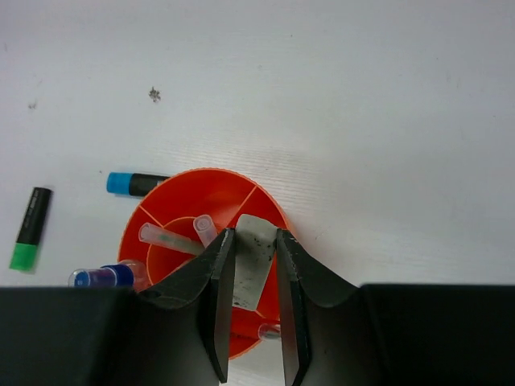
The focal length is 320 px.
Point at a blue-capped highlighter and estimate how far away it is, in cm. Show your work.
Position in the image: (133, 183)
Edges: (136, 196), (138, 173)
Size in the image = sqrt((138 - 136)^2 + (196 - 173)^2) = 23 px
Physical size: about 2.7 cm
Depth = focal length * physical size / size in the image = 320 * 2.7 / 23 = 37.6 cm
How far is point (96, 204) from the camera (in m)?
0.39
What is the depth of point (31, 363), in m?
0.03
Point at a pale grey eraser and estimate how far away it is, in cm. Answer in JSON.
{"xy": [253, 260], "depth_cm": 15.2}
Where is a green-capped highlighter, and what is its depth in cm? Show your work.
Position in the image: (30, 229)
Edges: (20, 271), (41, 188)
Size in the image = sqrt((41 - 20)^2 + (271 - 188)^2) = 86 px
Physical size: about 10.4 cm
Depth = focal length * physical size / size in the image = 320 * 10.4 / 86 = 38.7 cm
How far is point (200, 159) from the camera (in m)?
0.37
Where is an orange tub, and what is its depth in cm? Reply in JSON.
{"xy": [202, 181], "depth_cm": 28.1}
